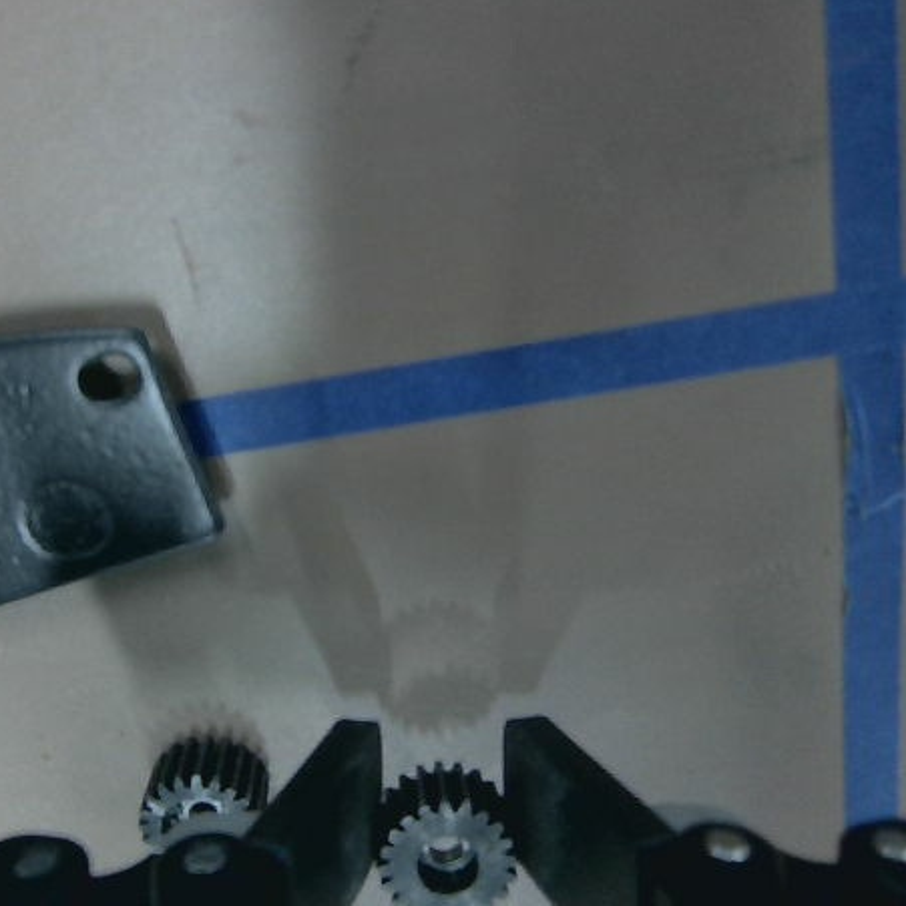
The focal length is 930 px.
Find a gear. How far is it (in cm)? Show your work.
Position in the image: (207, 784)
Opposite edges: (143, 801), (265, 774)
Apparent size = √((265 - 143)² + (801 - 774)²) = 125 px
Actual size ≈ 2.2 cm
Depth = focal length × actual size / apparent size = 930 × 2.2 / 125 = 16.4 cm
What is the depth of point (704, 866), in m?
0.098
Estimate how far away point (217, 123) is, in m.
0.137
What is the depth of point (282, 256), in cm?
14.4
